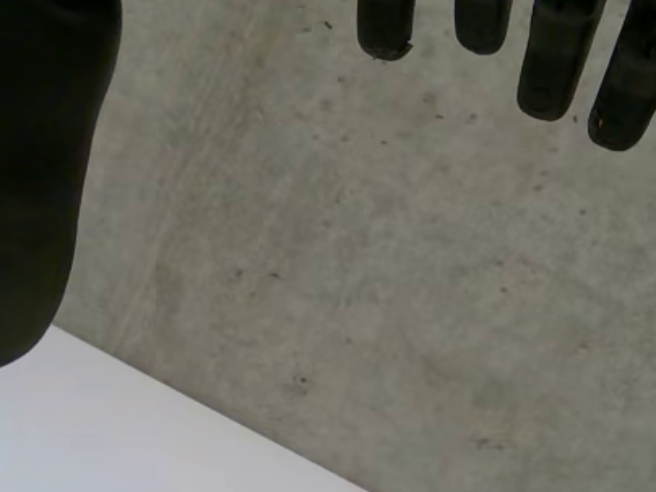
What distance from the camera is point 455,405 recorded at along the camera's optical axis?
0.67 m

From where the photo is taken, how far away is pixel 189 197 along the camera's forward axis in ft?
2.30

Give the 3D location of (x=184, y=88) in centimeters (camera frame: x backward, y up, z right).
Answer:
(-69.3, 16.6, -15.1)

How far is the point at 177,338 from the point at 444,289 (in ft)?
0.98

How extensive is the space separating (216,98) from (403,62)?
0.20 metres

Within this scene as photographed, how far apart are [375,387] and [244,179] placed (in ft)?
0.86

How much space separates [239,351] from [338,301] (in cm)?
12.5

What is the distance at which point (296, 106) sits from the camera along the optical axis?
673 millimetres

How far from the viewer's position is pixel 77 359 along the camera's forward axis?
0.69 m

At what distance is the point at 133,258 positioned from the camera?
2.358 feet

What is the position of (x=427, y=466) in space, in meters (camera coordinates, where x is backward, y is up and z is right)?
(-0.676, -0.238, 0.108)

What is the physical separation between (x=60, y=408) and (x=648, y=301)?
22.84 inches

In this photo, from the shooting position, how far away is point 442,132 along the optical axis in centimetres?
64.7

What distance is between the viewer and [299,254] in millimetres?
683

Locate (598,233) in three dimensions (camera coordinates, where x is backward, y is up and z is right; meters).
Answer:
(-0.625, 0.013, 0.269)

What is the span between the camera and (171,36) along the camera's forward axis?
0.69 metres

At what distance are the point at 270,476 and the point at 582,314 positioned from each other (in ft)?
1.17

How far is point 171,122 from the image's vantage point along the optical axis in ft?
2.29
